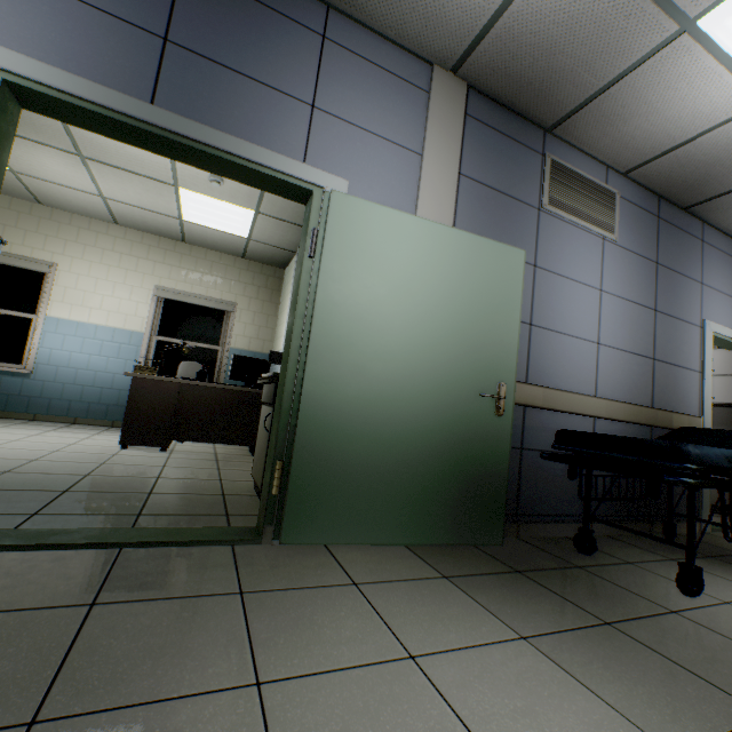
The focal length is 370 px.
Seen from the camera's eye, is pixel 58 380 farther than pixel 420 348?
Yes

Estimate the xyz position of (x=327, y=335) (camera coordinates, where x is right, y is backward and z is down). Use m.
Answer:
(-0.22, -2.10, -0.17)

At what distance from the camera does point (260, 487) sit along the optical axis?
2.70m

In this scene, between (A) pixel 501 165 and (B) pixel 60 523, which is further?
(A) pixel 501 165

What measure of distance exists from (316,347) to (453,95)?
7.14 feet

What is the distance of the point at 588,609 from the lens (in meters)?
1.72

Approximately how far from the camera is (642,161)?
3283 mm

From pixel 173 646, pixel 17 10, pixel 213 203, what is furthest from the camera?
pixel 213 203

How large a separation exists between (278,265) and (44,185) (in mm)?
3445

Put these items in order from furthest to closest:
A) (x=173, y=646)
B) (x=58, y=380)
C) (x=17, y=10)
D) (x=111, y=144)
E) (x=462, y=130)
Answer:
(x=58, y=380) > (x=111, y=144) > (x=462, y=130) > (x=17, y=10) > (x=173, y=646)

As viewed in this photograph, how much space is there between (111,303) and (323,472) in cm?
581

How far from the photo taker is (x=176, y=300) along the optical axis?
6363mm

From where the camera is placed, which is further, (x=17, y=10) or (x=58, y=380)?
(x=58, y=380)

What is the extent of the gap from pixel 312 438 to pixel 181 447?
352 cm

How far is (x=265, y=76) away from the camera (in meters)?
2.16

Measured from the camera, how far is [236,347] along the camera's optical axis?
6746 mm

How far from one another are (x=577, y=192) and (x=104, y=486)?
4.49m

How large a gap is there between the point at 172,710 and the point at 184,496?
1954 millimetres

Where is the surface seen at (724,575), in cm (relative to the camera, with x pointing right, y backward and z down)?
(238, -243, 140)

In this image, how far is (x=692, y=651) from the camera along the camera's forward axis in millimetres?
1469

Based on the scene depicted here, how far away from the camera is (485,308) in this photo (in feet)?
8.09

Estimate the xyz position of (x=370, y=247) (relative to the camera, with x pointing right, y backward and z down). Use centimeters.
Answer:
(2, -222, -72)

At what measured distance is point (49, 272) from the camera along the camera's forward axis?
566 cm
